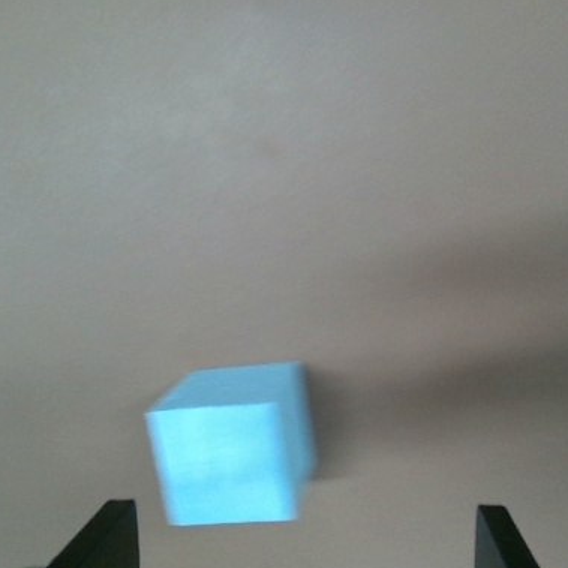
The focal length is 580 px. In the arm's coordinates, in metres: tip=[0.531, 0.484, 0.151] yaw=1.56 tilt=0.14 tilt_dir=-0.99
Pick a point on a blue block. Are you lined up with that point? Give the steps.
Blue block: pixel (231, 430)
Where the gripper would land: (360, 360)
Gap right in the picture ≈ -0.053 m
Gap up in the picture ≈ -0.016 m
Picture right, in the arm's axes = (cos(yaw), sin(yaw)) = (cos(1.56), sin(1.56)) = (0.011, 1.000)
Picture up, in the arm's axes = (-sin(yaw), cos(yaw)) = (-1.000, 0.011)
Move = gap right · picture right + gap up · picture up = -0.053 · (0.011, 1.000) + (-0.016) · (-1.000, 0.011) = (0.015, -0.053) m
Target = tip + move = (0.531, 0.484) + (0.015, -0.053) = (0.546, 0.431) m
Distance to move = √(0.015² + (-0.053)²) = 0.055 m
Lined up (within 0.02 m)? 0.055 ≥ 0.02, so no
